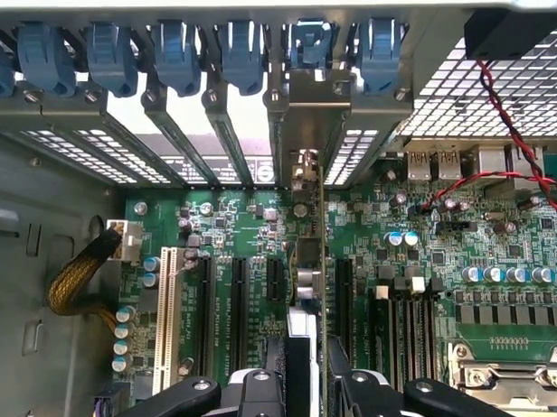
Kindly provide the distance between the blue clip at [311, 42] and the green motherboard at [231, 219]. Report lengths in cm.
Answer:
13.5
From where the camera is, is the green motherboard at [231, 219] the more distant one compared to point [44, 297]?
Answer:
Yep.
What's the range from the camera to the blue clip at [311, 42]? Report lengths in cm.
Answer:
10.6
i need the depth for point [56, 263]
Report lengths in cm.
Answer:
17.0
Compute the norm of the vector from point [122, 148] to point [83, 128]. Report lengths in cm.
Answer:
2.6
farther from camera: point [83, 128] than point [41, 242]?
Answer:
Nope.
